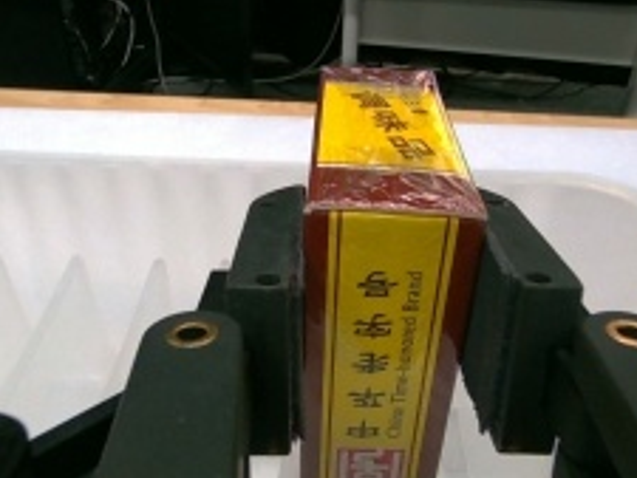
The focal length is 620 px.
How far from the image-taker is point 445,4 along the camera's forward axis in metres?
1.66

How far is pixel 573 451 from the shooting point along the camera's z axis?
0.236 ft

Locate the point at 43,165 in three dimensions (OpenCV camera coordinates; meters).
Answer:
(-0.081, -0.022, 0.181)

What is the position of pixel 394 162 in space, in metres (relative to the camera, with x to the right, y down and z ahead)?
(0.011, -0.011, 0.092)

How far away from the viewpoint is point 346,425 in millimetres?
99

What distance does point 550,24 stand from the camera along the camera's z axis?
1665 mm

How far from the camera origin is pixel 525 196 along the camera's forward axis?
175 mm

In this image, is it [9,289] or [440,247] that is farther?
[9,289]

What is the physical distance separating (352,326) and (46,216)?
133mm

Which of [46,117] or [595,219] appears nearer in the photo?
[595,219]

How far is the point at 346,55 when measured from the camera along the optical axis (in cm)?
159.5

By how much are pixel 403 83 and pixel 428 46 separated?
5.611 feet

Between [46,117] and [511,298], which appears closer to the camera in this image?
[511,298]

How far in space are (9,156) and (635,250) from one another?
181 millimetres

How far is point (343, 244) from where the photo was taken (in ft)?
0.28

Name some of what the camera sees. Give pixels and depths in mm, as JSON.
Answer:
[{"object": "box", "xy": [383, 301], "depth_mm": 88}]

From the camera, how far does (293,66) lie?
1958 mm
